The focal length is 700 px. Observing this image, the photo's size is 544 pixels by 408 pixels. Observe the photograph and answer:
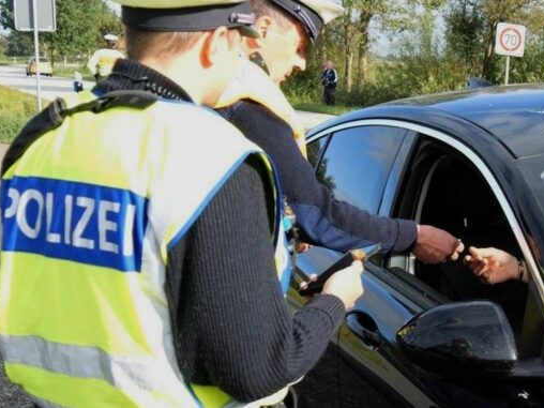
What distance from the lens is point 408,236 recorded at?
86.4 inches

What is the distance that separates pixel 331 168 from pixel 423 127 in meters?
0.74

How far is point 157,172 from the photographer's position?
1.16 meters

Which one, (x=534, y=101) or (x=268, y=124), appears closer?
(x=268, y=124)

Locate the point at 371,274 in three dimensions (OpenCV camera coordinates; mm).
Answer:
(341, 243, 2417)

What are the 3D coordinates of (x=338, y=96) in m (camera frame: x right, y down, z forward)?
(2.39, -3.82, 25.05)

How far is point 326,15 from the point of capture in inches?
87.0

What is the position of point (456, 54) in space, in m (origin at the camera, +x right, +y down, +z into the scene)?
(5.95, -4.83, 22.63)

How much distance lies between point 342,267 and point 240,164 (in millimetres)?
505

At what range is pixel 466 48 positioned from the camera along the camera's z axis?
2241cm

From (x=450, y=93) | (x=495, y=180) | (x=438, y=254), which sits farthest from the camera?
(x=450, y=93)

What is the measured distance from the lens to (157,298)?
1.20 meters

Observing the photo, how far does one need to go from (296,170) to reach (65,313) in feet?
2.77

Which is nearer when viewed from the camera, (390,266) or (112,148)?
(112,148)

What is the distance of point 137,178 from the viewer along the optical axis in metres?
1.16

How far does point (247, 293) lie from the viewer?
118 cm

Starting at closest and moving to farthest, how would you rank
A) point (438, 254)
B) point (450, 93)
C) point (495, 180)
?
point (495, 180)
point (438, 254)
point (450, 93)

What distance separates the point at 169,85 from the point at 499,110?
135cm

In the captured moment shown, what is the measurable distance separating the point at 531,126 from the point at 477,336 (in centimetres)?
80

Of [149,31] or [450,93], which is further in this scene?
[450,93]

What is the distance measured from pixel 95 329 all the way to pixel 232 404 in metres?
0.30

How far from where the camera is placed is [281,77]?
86.6 inches

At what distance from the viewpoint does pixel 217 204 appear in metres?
1.16
